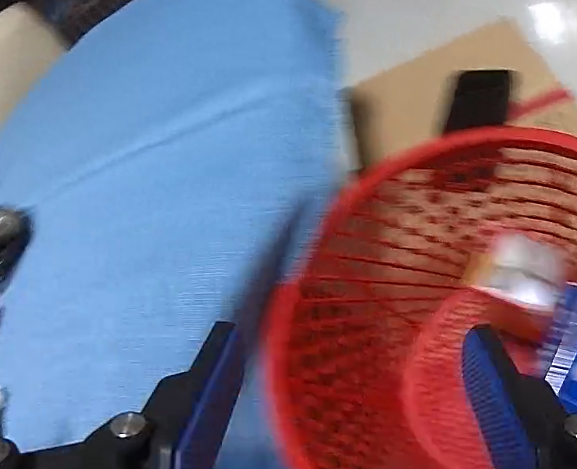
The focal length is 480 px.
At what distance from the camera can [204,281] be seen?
0.891 feet

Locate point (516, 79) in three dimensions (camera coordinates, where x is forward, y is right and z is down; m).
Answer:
(0.428, 0.228, -0.156)

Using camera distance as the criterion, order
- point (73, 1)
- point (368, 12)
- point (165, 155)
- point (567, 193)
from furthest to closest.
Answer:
1. point (73, 1)
2. point (368, 12)
3. point (165, 155)
4. point (567, 193)

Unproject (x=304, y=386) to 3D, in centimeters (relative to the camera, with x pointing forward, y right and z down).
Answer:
(26.9, 0.8, 8.8)

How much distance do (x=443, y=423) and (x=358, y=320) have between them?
98mm

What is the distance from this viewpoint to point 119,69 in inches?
22.16

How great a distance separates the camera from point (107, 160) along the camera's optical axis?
0.437m

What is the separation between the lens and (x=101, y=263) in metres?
0.349

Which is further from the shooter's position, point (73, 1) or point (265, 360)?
point (73, 1)

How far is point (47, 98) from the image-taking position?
28.28 inches

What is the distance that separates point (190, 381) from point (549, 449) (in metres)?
0.071

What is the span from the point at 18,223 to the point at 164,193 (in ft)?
0.669

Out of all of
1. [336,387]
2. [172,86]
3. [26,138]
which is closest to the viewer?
[336,387]

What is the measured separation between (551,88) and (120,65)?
51.2cm

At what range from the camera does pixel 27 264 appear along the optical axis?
43.6 cm

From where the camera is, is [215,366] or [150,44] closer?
[215,366]

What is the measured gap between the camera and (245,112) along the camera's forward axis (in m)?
0.337

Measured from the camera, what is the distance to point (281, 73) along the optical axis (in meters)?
0.339

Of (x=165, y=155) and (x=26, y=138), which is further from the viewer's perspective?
(x=26, y=138)

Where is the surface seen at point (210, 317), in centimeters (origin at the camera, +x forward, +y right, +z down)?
(25.5, -4.3, 4.5)

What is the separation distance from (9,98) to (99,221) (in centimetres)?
81.8

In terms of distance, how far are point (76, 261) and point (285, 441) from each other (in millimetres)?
238

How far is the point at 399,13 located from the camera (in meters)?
1.319
